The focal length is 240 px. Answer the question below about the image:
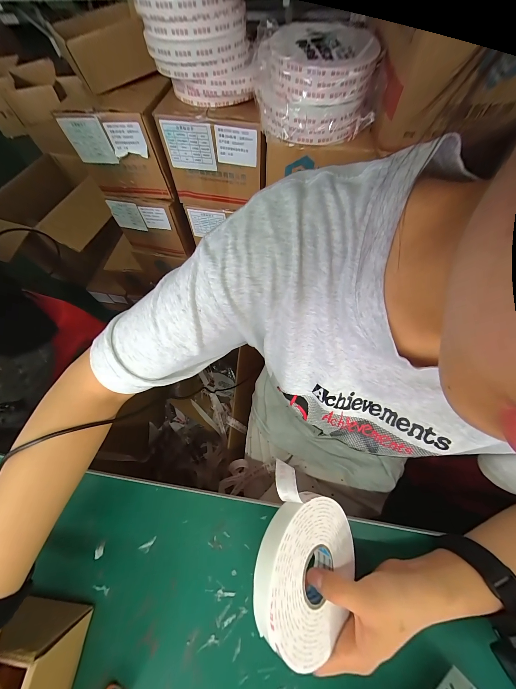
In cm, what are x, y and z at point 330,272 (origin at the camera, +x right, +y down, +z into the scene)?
(5.3, -5.3, 17.6)

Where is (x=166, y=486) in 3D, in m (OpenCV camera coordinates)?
(-0.113, 0.176, 0.295)

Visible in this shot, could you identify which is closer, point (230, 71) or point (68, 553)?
point (68, 553)

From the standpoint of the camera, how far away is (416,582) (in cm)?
20.6

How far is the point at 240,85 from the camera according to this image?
15.82 inches

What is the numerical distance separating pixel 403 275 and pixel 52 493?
13.35 inches

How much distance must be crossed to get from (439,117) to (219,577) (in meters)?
0.642

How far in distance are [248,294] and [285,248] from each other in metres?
0.042

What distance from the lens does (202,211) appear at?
0.594m

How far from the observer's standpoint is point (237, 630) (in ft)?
0.782

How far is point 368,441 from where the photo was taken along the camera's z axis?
0.912 ft

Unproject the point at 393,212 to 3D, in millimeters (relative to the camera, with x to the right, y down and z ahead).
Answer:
(89, -87, 157)

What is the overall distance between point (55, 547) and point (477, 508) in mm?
568

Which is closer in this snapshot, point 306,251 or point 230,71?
point 306,251

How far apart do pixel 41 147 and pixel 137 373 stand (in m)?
2.636

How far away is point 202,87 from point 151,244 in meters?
0.435

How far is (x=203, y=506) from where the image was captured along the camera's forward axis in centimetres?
28.4

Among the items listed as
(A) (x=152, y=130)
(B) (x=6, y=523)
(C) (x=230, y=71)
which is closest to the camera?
(B) (x=6, y=523)

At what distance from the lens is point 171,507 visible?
0.931ft

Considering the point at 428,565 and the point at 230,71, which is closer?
the point at 428,565

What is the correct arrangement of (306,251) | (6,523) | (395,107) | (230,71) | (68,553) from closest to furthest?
(306,251), (6,523), (68,553), (395,107), (230,71)

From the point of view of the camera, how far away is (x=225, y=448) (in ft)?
2.834

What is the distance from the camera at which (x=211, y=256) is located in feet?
0.579
